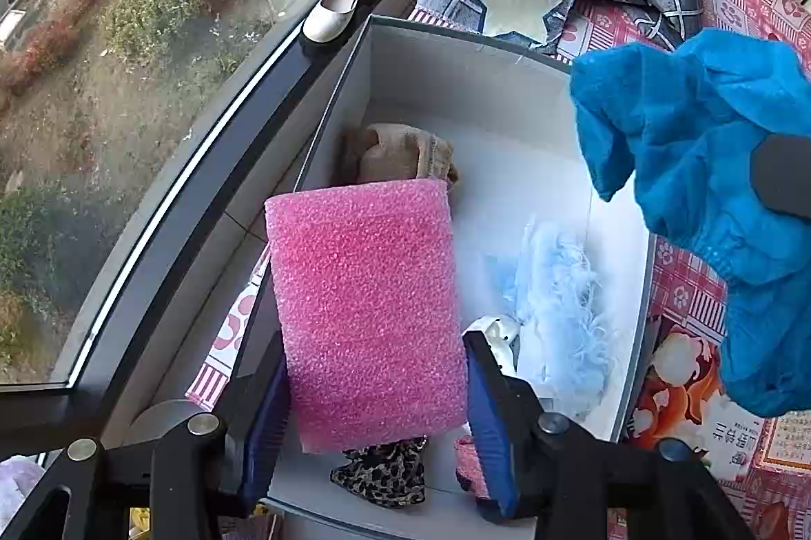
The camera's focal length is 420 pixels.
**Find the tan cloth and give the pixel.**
(402, 156)

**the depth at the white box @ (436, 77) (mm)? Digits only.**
286

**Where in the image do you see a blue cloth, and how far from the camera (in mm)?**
(732, 208), 71 mm

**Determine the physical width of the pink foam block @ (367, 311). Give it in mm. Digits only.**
44

